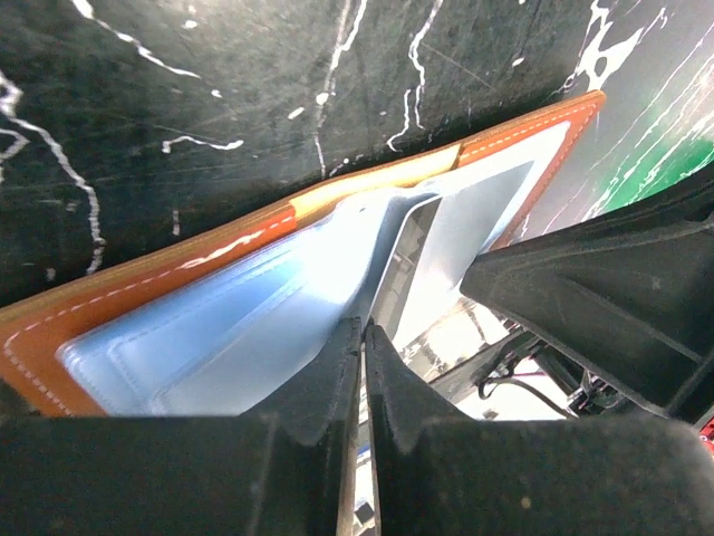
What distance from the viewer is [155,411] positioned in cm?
10.7

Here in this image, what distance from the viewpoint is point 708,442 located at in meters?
0.139

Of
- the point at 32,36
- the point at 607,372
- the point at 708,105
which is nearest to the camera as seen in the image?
the point at 32,36

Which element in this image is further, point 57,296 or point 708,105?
point 708,105

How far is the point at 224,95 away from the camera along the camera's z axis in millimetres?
73

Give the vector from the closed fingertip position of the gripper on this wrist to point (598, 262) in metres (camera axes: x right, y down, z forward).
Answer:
(0.078, -0.021, 0.005)

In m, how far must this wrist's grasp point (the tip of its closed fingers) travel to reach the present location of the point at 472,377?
0.316

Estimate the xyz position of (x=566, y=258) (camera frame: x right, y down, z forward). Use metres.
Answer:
(0.070, -0.003, 0.159)

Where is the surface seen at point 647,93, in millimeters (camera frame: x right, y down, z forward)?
(108, -65, 175)

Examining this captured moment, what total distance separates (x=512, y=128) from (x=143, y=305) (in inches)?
3.71

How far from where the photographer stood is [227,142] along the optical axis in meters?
0.080

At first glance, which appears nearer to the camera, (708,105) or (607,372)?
(607,372)

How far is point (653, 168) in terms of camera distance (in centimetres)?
26.6

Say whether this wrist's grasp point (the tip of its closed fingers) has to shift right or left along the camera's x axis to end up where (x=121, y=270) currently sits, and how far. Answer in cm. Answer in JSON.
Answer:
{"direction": "left", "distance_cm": 4.2}

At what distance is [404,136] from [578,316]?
3.84 inches

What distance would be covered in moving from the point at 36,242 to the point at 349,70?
5.7 centimetres

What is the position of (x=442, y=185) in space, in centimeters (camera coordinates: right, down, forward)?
(2.1, -2.0, 12.0)

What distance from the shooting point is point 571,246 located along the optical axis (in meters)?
0.156

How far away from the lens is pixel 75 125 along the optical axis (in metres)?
0.064

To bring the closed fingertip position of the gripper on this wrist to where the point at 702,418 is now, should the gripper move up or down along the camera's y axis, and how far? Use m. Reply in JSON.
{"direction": "down", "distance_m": 0.025}

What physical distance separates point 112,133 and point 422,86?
0.060 meters

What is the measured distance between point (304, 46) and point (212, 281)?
46mm

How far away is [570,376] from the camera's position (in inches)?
18.40

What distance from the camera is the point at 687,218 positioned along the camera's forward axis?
0.437ft

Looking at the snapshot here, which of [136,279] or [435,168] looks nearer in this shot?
[136,279]

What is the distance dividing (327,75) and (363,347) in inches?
2.77

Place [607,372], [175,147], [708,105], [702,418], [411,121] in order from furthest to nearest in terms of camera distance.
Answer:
[708,105] > [607,372] > [702,418] > [411,121] > [175,147]
